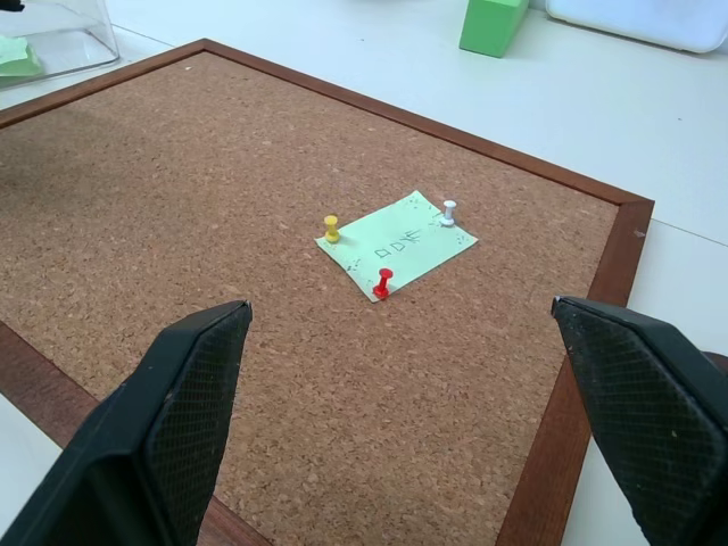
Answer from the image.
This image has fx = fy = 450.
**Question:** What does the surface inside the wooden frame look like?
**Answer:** It is brown cork with a fine, speckled texture.

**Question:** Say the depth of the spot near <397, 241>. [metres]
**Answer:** 0.239

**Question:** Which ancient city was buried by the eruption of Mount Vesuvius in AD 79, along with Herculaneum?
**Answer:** Pompeii

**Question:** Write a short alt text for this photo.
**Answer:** A robot gripper reaches over a wood-framed corkboard with a small green note pinned to it.

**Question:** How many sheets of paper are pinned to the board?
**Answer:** Just one

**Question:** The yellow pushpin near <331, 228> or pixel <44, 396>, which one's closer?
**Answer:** pixel <44, 396>

